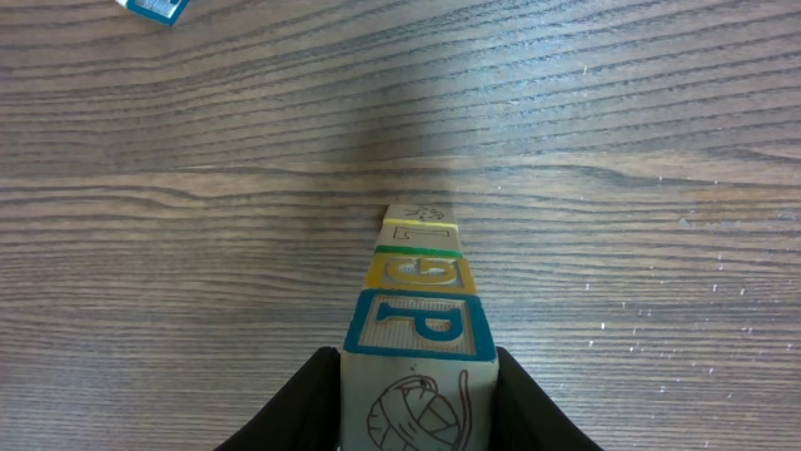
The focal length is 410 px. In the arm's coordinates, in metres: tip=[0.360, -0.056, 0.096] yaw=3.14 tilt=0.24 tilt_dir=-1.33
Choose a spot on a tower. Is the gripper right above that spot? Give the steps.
Tower: pixel (421, 323)
Where the gripper would land: (398, 370)
Error right in the picture ≈ 0.006 m
Error up in the picture ≈ 0.013 m
Picture right, in the arm's axes = (cos(yaw), sin(yaw)) = (cos(3.14), sin(3.14)) = (-1.000, 0.002)
Picture up, in the arm's axes = (-sin(yaw), cos(yaw)) = (-0.002, -1.000)
Move = error right × picture right + error up × picture up = 0.006 × (-1.000, 0.002) + 0.013 × (-0.002, -1.000) = (-0.006, -0.013) m
Goal = tip + move = (0.360, -0.056) + (-0.006, -0.013) = (0.354, -0.069) m
Length of the move = √((-0.006)² + (-0.013)²) = 0.014 m
Lined up (within 0.02 m)? 0.014 < 0.02, so yes
